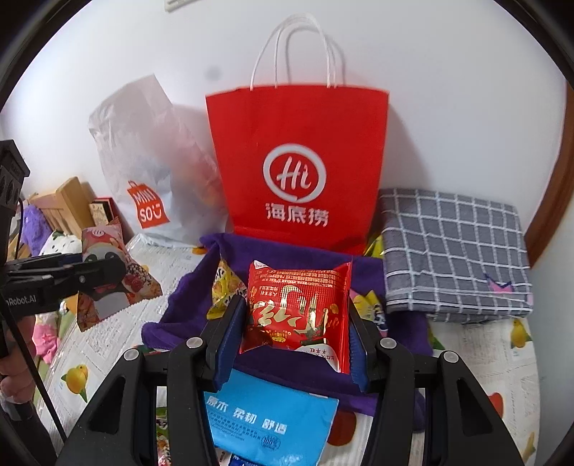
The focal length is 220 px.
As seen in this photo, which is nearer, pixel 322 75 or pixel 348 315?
pixel 348 315

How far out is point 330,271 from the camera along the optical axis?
108mm

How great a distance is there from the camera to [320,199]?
29.2 cm

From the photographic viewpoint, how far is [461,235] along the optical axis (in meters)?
0.31

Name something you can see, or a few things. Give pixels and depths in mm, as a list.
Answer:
- red snack packet (297, 308): 101 mm
- blue packet (269, 422): 147 mm

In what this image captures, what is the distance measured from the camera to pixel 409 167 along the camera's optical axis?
336mm

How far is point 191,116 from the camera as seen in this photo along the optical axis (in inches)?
13.67

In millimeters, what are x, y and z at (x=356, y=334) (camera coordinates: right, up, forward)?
(27, -37, 82)

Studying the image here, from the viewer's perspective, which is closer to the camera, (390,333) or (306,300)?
(306,300)

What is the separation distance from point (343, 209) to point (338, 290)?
0.689 ft

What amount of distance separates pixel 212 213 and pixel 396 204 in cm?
32.1

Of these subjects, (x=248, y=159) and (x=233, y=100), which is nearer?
(x=233, y=100)

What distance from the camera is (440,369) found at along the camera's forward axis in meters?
0.06

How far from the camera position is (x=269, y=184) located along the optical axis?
0.977 feet

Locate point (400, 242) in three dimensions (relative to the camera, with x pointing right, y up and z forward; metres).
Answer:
(0.162, 0.002, 0.303)

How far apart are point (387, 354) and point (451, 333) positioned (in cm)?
28.7

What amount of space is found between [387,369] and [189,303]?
29.5 cm

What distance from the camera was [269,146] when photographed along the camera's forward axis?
25.8 centimetres
